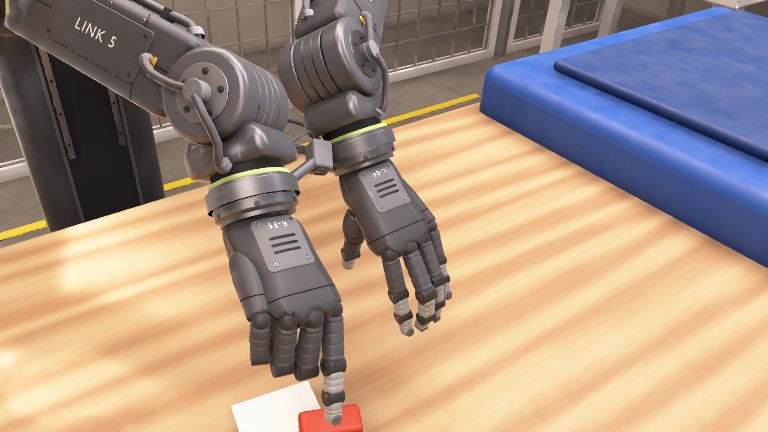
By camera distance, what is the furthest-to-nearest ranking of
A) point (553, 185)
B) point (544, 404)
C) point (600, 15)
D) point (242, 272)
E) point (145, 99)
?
point (600, 15)
point (553, 185)
point (544, 404)
point (145, 99)
point (242, 272)

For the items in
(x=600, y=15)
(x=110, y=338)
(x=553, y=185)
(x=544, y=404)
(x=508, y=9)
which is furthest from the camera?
(x=600, y=15)

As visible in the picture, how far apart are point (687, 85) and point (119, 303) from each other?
0.832 meters

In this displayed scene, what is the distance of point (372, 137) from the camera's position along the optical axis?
0.491 meters

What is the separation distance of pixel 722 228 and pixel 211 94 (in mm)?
642

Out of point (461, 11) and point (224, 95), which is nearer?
point (224, 95)

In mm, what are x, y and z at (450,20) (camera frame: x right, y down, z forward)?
(423, -1243, 3836)

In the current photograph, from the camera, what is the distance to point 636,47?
40.72 inches

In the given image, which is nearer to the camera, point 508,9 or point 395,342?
point 395,342

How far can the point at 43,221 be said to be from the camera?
1.917 m

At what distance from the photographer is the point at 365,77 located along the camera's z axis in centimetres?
49.1

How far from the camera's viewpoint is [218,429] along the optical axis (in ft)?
1.640

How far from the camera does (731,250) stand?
74.2cm

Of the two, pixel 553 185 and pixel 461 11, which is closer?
pixel 553 185

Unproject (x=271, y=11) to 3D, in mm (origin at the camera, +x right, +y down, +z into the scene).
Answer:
(-589, -1071, 3160)

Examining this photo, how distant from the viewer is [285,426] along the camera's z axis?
50.2cm

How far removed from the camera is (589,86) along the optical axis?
934mm

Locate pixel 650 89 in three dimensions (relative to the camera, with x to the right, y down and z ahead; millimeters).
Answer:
(391, -186, 886)

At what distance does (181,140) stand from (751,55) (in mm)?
1980

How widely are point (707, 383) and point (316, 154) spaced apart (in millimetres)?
423

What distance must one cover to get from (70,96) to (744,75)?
110.9 cm

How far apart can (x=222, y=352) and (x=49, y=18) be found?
1.033 ft

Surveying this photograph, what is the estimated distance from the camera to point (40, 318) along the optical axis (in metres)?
0.589
